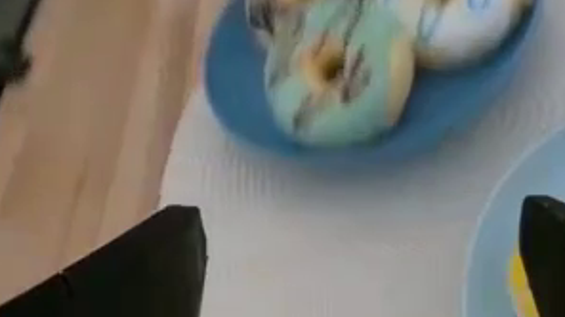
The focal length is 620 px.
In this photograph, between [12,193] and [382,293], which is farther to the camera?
[12,193]

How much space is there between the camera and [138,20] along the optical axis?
45.6 cm

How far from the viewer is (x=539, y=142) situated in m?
0.258

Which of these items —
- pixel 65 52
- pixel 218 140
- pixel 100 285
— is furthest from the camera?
pixel 65 52

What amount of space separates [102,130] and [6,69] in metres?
0.149

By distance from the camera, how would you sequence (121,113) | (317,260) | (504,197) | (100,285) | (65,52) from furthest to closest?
1. (65,52)
2. (121,113)
3. (317,260)
4. (504,197)
5. (100,285)

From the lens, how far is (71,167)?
0.403 m

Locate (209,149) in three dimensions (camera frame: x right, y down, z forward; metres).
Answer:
(-0.042, -0.005, 0.355)

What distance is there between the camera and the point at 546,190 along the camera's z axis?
0.827 feet

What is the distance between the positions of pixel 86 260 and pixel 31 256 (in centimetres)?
32.5

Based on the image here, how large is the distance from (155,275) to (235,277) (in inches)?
9.00

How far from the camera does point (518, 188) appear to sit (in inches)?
10.05

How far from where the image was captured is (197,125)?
370mm

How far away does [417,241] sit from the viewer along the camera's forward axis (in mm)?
272

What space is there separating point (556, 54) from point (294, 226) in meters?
0.149

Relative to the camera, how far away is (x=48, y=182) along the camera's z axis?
40.5 cm

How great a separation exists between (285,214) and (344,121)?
2.27 inches

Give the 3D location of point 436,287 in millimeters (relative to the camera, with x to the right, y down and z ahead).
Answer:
(64, 53, 259)

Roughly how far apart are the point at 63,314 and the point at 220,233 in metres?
0.257

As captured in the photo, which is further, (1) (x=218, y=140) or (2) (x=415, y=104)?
(1) (x=218, y=140)

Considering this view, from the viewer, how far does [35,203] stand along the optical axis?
40.0 cm

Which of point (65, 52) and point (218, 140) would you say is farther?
point (65, 52)

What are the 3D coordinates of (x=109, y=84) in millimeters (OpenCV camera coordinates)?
(-119, -51, 429)
